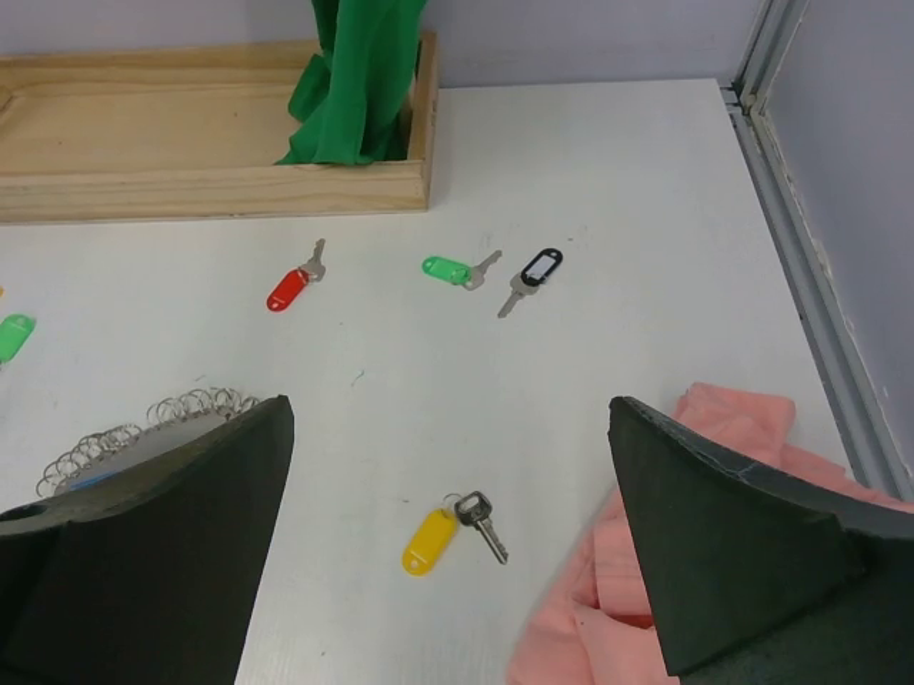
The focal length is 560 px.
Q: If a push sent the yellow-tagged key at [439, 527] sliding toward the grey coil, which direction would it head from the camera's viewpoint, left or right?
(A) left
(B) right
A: (A) left
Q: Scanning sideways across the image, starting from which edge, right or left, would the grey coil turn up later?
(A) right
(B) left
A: (A) right
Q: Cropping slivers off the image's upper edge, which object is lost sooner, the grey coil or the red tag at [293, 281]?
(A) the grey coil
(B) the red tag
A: (B) the red tag
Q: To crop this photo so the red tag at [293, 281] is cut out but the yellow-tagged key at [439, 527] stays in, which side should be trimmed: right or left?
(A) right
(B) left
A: (B) left
